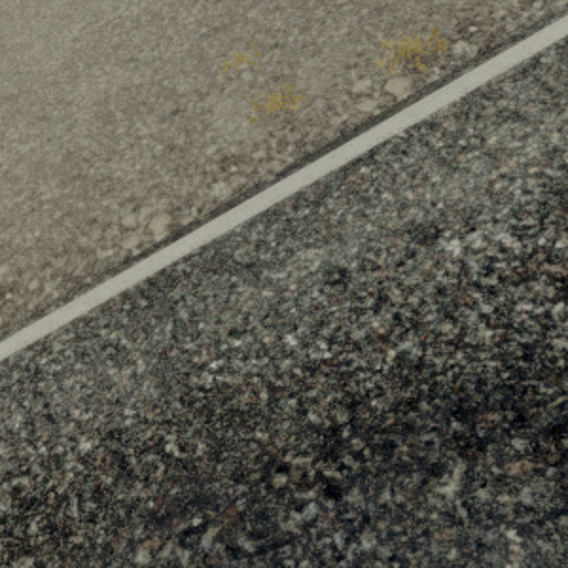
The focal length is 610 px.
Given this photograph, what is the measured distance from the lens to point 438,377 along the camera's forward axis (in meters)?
3.26

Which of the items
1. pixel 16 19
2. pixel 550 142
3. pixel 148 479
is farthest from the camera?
pixel 16 19

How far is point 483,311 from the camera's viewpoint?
3.41m

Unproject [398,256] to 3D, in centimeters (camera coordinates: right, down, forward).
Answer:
(62, -16, 370)

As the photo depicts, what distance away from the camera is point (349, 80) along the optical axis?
483 cm

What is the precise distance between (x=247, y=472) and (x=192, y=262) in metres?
1.47

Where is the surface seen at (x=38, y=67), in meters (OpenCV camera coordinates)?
(-2.55, -2.26, 5.92)

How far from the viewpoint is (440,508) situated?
115 inches

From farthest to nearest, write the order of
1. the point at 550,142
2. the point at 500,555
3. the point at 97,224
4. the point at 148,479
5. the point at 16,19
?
1. the point at 16,19
2. the point at 97,224
3. the point at 550,142
4. the point at 148,479
5. the point at 500,555

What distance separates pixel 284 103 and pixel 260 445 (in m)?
2.71

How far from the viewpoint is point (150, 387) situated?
3543 mm

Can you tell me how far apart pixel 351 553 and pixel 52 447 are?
1790 millimetres

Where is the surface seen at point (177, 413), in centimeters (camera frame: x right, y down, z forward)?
(-63, 74, 342)

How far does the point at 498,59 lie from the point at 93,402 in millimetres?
3466

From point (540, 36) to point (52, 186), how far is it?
3.73 m

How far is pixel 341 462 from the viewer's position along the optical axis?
3.11 meters

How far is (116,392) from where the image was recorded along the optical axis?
141 inches

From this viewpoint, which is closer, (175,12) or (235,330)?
(235,330)

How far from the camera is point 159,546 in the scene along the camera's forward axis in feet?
9.94

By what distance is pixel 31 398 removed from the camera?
12.1 feet

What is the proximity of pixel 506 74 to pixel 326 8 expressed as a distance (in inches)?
69.5

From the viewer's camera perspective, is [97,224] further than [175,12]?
No
